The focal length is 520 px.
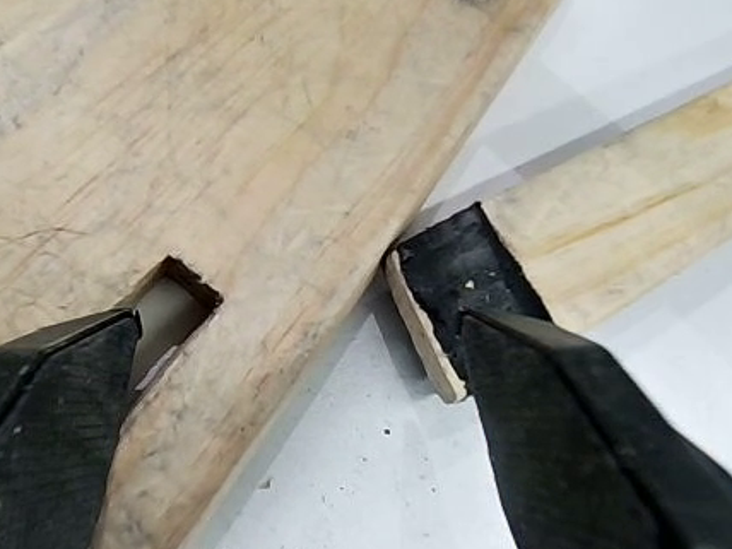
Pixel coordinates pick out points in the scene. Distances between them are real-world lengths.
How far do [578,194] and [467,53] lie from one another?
4.7 centimetres

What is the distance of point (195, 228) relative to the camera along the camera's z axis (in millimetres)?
106

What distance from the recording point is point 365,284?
11.5 cm

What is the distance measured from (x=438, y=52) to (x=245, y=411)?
0.341ft

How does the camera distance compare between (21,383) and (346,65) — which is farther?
(346,65)

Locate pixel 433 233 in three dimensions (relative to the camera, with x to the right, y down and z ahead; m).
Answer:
(0.015, -0.009, 0.121)

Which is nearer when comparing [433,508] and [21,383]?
[21,383]

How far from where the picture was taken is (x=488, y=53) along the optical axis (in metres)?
0.144

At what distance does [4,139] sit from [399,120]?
8.8 cm

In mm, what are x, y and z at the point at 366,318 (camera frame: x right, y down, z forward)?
(0, 11, 124)

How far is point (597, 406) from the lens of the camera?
0.213 feet

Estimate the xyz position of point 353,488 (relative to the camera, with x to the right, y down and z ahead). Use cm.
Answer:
(-0.3, 4.7, 11.2)

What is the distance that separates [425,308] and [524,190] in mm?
40

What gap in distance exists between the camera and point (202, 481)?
89mm

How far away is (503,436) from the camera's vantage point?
8.4cm

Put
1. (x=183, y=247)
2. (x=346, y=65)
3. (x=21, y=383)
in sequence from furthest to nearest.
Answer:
(x=346, y=65), (x=183, y=247), (x=21, y=383)

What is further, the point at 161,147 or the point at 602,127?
the point at 602,127

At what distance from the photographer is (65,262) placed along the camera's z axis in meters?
0.096

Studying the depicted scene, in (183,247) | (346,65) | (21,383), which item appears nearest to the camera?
(21,383)

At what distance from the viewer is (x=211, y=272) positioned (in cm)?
10.3

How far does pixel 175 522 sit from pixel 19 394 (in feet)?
0.135

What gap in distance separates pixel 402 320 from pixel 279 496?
4.9 cm

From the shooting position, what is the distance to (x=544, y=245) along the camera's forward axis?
0.419 feet
